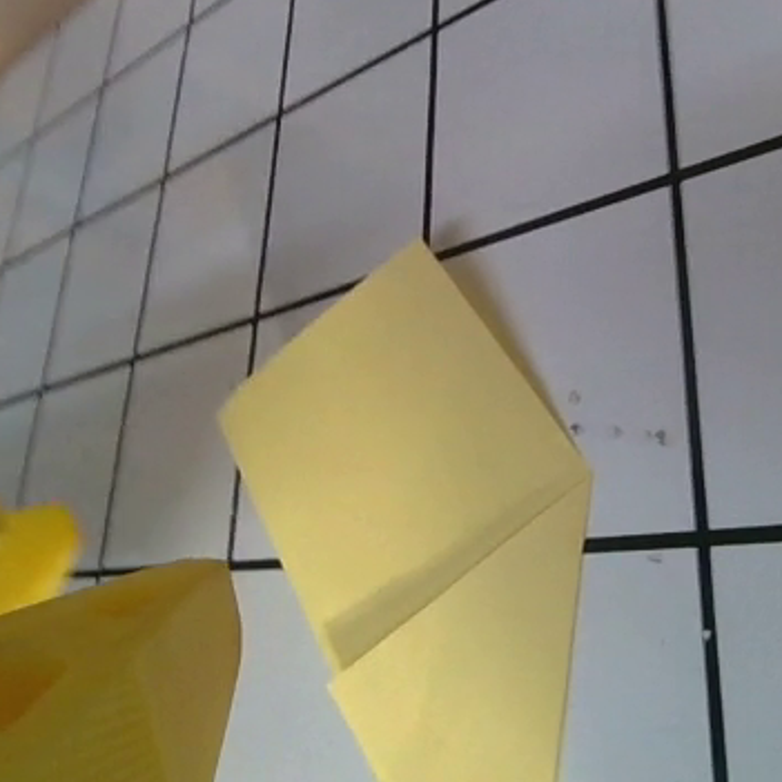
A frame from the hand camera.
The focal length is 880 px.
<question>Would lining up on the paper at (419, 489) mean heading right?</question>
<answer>No.</answer>
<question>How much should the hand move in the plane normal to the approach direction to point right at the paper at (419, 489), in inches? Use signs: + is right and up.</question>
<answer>[-1.0, -4.4]</answer>
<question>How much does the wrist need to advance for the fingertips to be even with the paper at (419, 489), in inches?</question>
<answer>5.9</answer>
